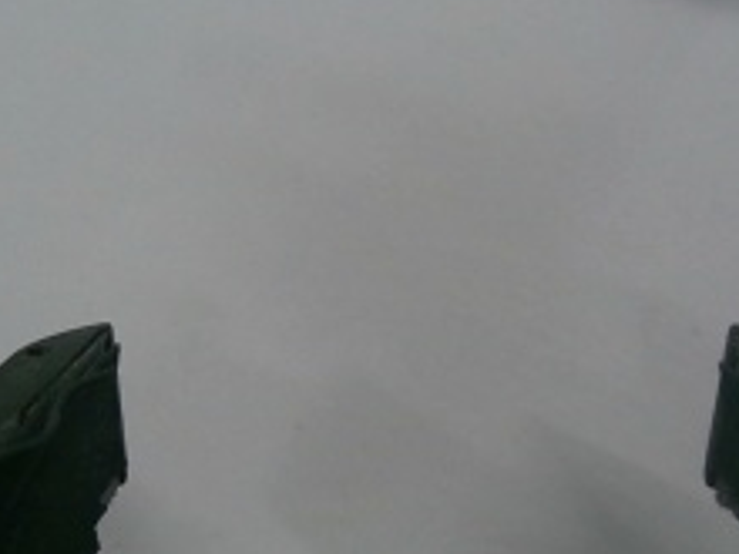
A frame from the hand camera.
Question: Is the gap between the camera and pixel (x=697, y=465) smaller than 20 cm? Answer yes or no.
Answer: yes

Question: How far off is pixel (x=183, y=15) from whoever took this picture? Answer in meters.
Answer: The depth of pixel (x=183, y=15) is 0.187 m.

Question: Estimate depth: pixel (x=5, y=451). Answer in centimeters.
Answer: Pixel (x=5, y=451) is at a depth of 6.5 cm.

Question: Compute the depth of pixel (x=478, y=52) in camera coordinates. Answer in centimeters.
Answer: Pixel (x=478, y=52) has a depth from the camera of 17.5 cm.

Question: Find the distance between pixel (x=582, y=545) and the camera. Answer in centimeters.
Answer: Pixel (x=582, y=545) lies at roughly 12.1 cm from the camera.

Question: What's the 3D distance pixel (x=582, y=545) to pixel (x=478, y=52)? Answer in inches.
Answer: A string stretched from pixel (x=582, y=545) to pixel (x=478, y=52) would measure 4.4 in.

